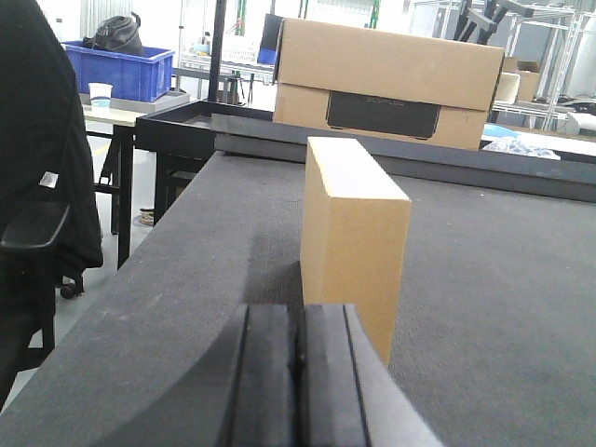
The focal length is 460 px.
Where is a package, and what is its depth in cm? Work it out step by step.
Position in the image: (379, 84)
Opposite edges: (276, 69), (492, 100)
Size in pixels = √((492 - 276)² + (100 - 69)²) = 218 px
Real size ≈ 47.7 cm
Distance = focal length × real size / size in pixels = 460 × 47.7 / 218 = 100.7 cm
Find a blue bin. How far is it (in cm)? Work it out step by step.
Position in the image: (140, 78)
Opposite edges: (114, 97), (117, 53)
Size in pixels = √((117 - 114)² + (97 - 53)²) = 44 px
Real size ≈ 14.9 cm
Distance = focal length × real size / size in pixels = 460 × 14.9 / 44 = 155.8 cm
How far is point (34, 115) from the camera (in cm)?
94.9
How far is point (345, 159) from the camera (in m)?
0.399
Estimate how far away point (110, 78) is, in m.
1.597
